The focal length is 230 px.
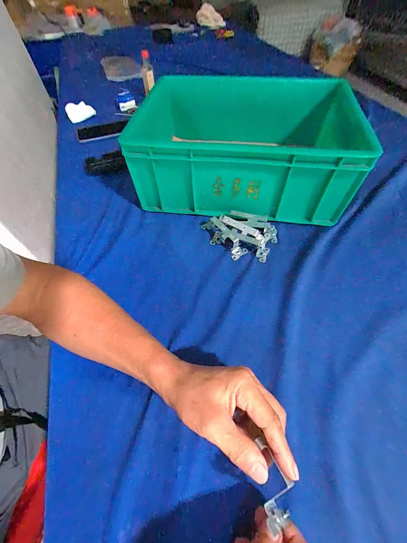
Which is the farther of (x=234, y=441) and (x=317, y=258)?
(x=317, y=258)

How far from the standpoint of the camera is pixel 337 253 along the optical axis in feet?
1.344

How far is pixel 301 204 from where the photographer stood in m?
0.419

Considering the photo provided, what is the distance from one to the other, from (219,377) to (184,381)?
0.124ft

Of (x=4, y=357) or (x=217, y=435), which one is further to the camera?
(x=4, y=357)

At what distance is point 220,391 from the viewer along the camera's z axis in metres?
0.221

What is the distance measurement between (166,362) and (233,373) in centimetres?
7.9

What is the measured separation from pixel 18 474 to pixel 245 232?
0.506 metres

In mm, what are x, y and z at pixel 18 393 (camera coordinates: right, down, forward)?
(-299, 197, 374)

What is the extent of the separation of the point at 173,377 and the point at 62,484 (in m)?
0.231

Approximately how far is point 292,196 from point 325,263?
0.426 feet

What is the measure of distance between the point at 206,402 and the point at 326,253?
1.075ft

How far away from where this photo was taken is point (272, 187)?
1.325 feet

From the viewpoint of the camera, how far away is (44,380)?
404mm

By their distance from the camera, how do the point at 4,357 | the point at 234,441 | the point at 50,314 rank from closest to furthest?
the point at 234,441 → the point at 50,314 → the point at 4,357

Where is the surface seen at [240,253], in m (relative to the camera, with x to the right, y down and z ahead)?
(0.067, -0.032, 0.414)

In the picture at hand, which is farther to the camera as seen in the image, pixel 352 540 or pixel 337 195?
pixel 337 195

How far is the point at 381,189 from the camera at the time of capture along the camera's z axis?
49.7 cm

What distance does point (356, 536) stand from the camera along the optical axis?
221mm

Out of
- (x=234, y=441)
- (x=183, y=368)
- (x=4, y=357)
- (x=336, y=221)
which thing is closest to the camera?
(x=234, y=441)

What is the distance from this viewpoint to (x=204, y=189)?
1.427 feet

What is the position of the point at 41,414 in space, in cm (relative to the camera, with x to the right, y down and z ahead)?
(-27.7, 24.6, 39.7)

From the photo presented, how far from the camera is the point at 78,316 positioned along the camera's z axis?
0.286 m
